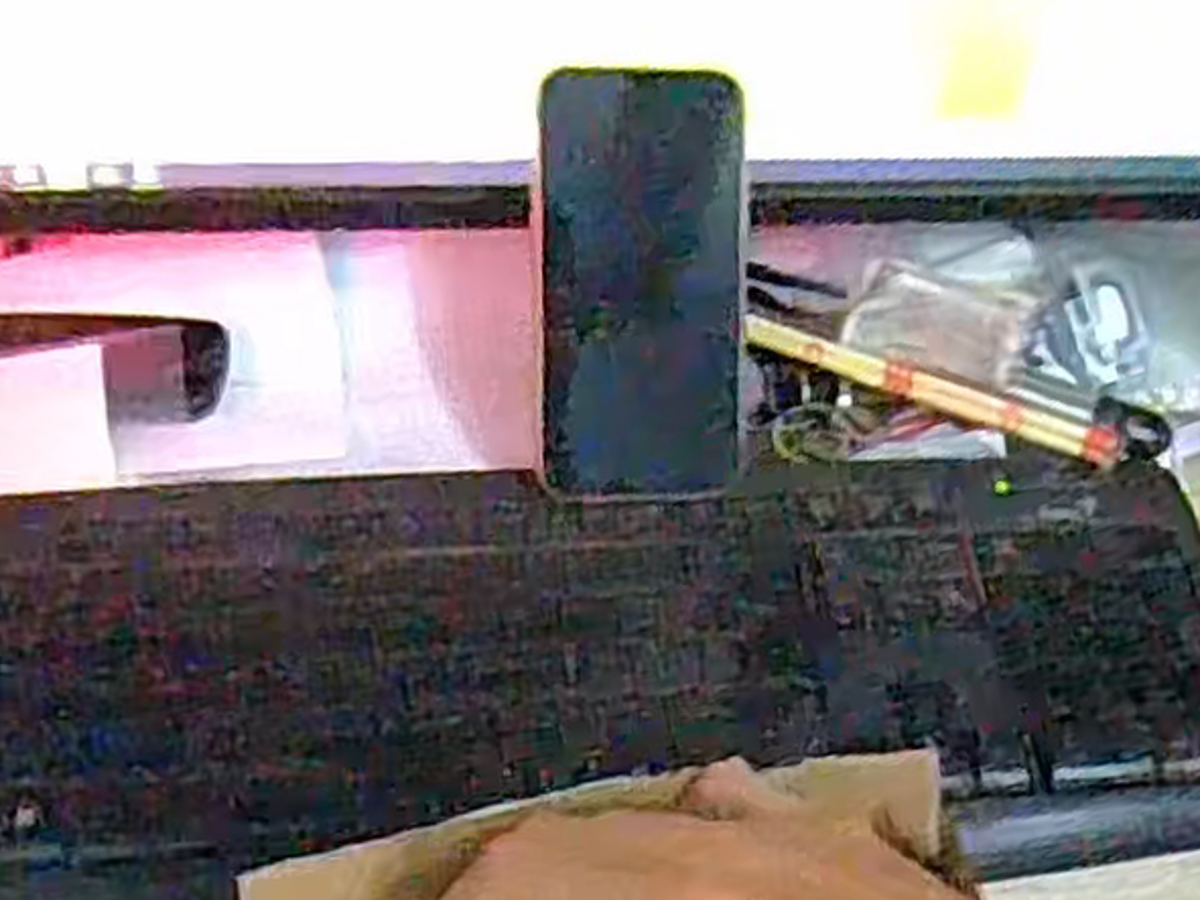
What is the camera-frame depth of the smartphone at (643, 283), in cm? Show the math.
Edge pixels: (641, 67), (641, 493)
True size across the view ≈ 14.8 cm
Apparent size = 493 - 67 = 426 px
Focal length ≈ 1460 px
Distance from the camera = focal length · true size / apparent size = 1460 · 14.8 / 426 = 50.7 cm
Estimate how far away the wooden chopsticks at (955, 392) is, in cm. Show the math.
Edge pixels: (745, 328), (1120, 451)
True size across the view ≈ 15.2 cm
Apparent size = √((1120 - 745)² + (451 - 328)²) = 395 px
Distance from the camera = focal length · true size / apparent size = 1460 · 15.2 / 395 = 56.2 cm
